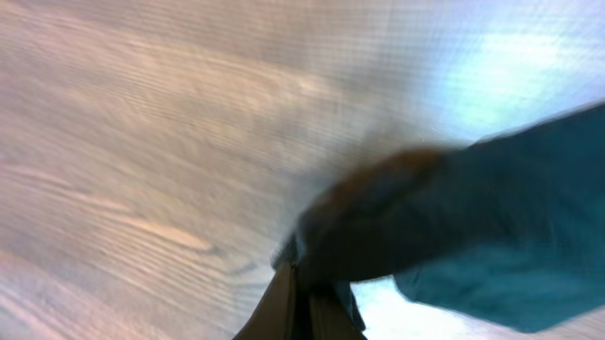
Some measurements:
Estimate how far from the lens the point at [117, 83] is. [m] Format: JSON -> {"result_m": 0.282}
What's the distance from my viewpoint to the point at [475, 49]? [m] Format: JSON -> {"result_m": 0.191}
Please give distance of the point at [423, 198] from the point at [222, 299]. [m] Format: JSON -> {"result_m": 0.201}
Distance, the point at [475, 49] to the point at [177, 70]? [m] Format: JSON -> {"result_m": 0.226}
Does the point at [353, 115] or the point at [222, 299] sit farther from the camera? Format: JSON -> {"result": "point at [222, 299]"}
